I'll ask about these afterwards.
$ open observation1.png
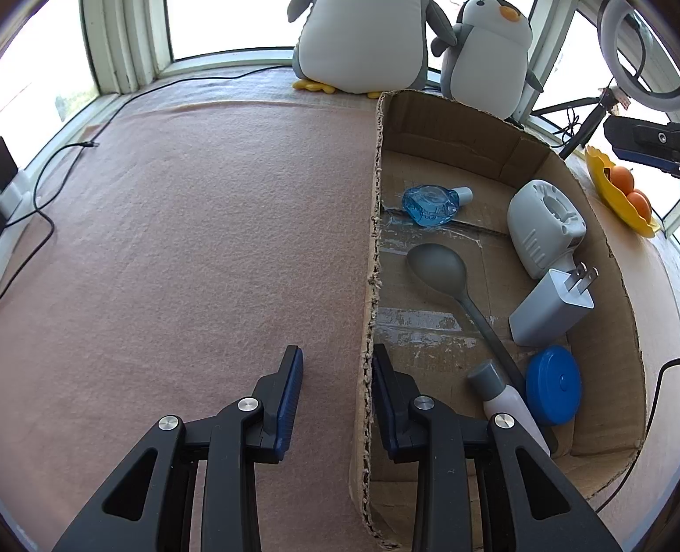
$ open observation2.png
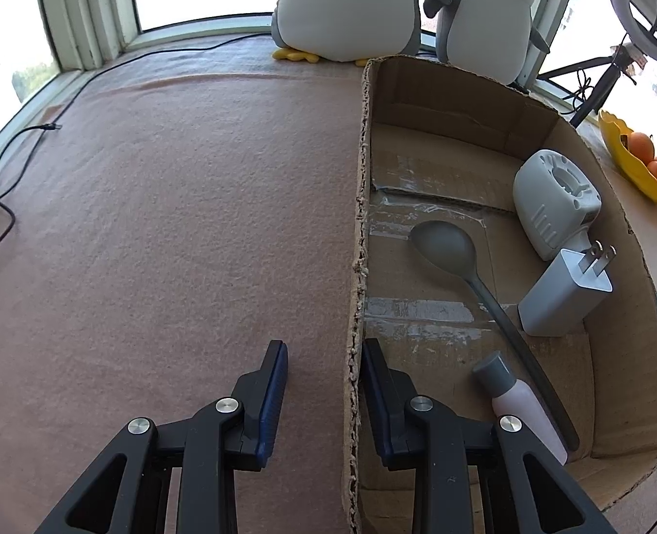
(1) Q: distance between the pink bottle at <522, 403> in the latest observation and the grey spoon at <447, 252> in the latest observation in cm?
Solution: 8.8 cm
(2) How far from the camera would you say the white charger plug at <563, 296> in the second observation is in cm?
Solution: 10.9 cm
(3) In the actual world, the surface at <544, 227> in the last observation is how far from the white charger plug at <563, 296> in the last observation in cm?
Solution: 5.3 cm
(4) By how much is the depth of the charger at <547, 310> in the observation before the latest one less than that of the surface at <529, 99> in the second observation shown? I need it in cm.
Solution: 5.9 cm
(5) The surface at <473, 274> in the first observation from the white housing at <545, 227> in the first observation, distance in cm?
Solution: 6.1 cm
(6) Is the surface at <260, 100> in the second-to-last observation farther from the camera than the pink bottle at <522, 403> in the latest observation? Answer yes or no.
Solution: Yes
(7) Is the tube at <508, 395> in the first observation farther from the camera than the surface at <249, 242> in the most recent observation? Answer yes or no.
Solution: No
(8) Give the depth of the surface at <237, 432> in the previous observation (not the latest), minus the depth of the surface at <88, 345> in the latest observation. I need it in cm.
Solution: -5.6 cm
